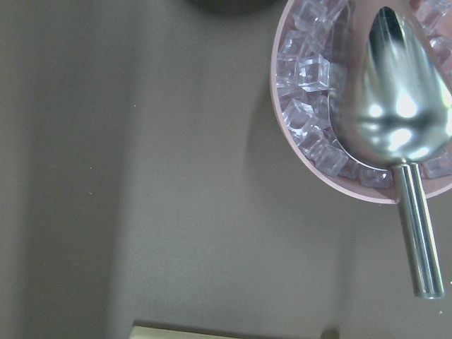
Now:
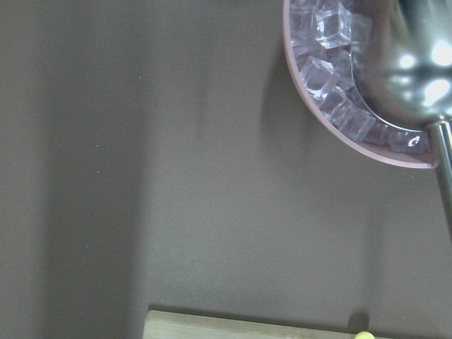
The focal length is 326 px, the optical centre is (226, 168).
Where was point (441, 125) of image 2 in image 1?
[404, 167]
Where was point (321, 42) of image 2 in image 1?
[303, 87]
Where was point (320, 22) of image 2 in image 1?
[303, 68]
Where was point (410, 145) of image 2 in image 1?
[378, 179]
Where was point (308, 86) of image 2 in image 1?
[290, 125]
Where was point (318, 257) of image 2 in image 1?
[294, 277]
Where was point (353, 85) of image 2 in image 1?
[329, 126]
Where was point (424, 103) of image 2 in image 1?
[389, 148]
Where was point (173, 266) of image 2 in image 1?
[158, 284]
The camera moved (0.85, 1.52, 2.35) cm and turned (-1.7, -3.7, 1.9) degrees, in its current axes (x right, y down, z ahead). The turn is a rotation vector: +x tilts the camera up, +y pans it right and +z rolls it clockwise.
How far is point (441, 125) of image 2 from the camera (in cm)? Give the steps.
In image 1: (404, 167)
Lens distortion: small
Corrected for the turn = (404, 167) rotated by (1.7, 3.7, -1.9) degrees = (432, 151)
Disparity in y = 151 − 125 = 26 px
Pixels from centre = 151 − 168 = -17 px
Depth = (focal length × move down − pixels from centre × move ahead) ÷ disparity = (326 × 1.52 − (-17) × 2.35) ÷ 26 = (495.52 − (-39.95)) ÷ 26 = 535.47 ÷ 26 = 20.6 cm
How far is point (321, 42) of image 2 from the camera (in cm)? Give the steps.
In image 1: (303, 87)
Lens distortion: small
Corrected for the turn = (303, 87) rotated by (1.7, 3.7, -1.9) degrees = (323, 72)
Disparity in y = 72 − 42 = 30 px
Pixels from centre = 72 − 168 = -96 px
Depth = (focal length × move down − pixels from centre × move ahead) ÷ disparity = (326 × 1.52 − (-96) × 2.35) ÷ 30 = (495.52 − (-225.6)) ÷ 30 = 721.12 ÷ 30 = 24.0 cm
